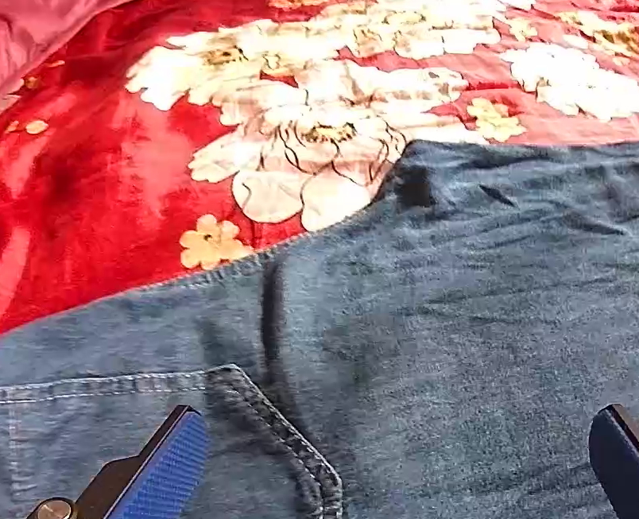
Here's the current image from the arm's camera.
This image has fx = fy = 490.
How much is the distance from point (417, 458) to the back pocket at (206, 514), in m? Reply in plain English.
The distance from point (417, 458) to the back pocket at (206, 514) is 0.069 m.

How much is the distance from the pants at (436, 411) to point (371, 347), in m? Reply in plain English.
The distance from the pants at (436, 411) to point (371, 347) is 0.032 m.

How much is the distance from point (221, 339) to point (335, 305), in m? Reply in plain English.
The distance from point (221, 339) to point (335, 305) is 0.043 m.

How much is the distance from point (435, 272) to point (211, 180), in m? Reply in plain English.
The distance from point (435, 272) to point (211, 180) is 0.128 m.

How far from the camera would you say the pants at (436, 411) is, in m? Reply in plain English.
The pants at (436, 411) has a depth from the camera of 0.150 m.

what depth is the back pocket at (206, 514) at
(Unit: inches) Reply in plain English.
In camera coordinates, the back pocket at (206, 514) has a depth of 5.3 in.

